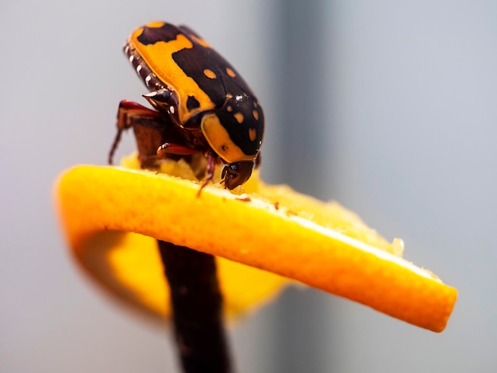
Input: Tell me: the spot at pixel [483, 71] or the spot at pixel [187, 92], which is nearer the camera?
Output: The spot at pixel [187, 92]
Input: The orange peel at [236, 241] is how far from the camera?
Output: 91 millimeters
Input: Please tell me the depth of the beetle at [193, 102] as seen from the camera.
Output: 105 millimeters
